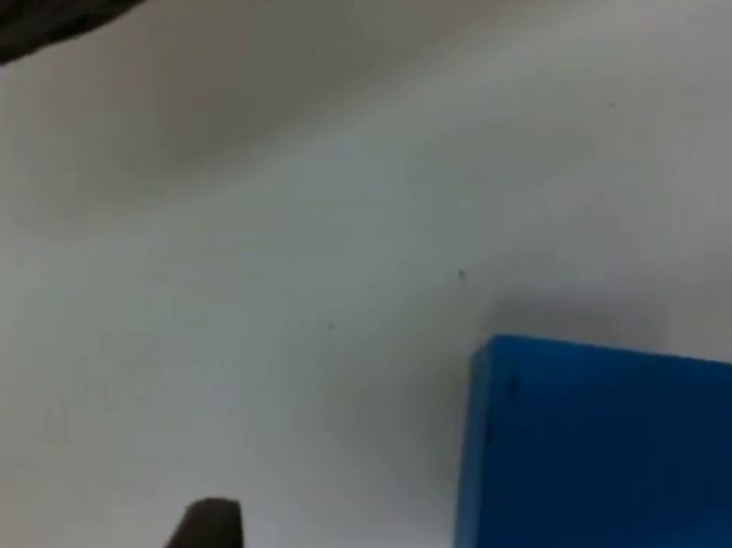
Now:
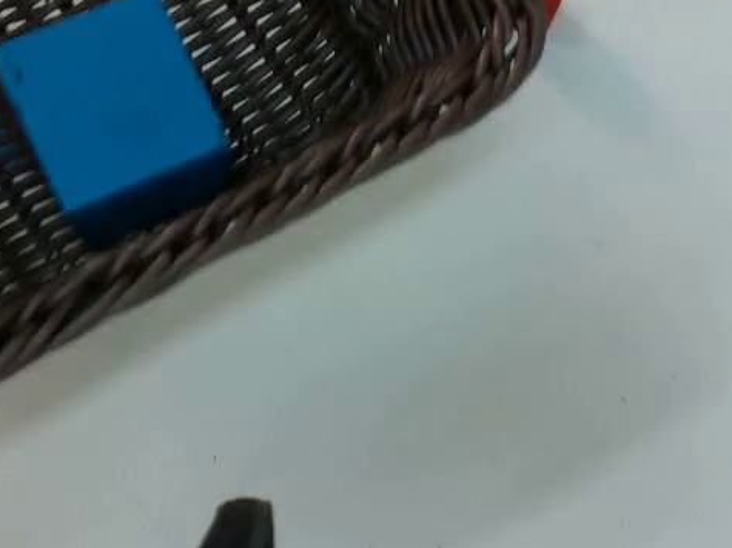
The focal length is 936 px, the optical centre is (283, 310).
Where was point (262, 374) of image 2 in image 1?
[562, 145]
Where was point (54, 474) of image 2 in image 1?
[202, 264]
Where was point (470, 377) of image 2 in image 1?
out of view
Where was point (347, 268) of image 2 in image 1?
out of view
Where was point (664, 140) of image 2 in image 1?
out of view
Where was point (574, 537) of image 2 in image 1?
out of view
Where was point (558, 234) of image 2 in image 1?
out of view
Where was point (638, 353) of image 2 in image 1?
out of view
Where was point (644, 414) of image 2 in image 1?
out of view
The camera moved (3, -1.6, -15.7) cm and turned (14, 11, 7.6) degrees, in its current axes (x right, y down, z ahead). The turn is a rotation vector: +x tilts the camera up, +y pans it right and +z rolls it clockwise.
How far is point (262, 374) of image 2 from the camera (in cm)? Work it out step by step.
Same point in image 1: (562, 145)
Lens distortion: small
With the camera's turn undone = (562, 145) rotated by (-14, -11, -7.6) degrees = (364, 355)
Parallax in x = 364 - 262 = 102 px
Pixels from centre = 364 - 283 = 81 px
Depth = (focal length * move right - pixels from centre * move ahead) / parallax = (936 * 3 - 81 * (-15.7)) / 102 = (2808 - (-1271.7)) / 102 = 4079.7 / 102 = 40.0 cm
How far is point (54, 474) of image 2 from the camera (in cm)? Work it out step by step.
Same point in image 1: (202, 264)
Lens distortion: small
With the camera's turn undone = (202, 264) rotated by (-14, -11, -7.6) degrees = (22, 522)
Parallax in y = 522 - 474 = 48 px
Pixels from centre = 522 - 310 = 212 px
Depth = (focal length * move down - pixels from centre * move ahead) / parallax = (936 * (-1.6) - 212 * (-15.7)) / 48 = (-1497.6 - (-3328.4)) / 48 = 1830.8 / 48 = 38.1 cm
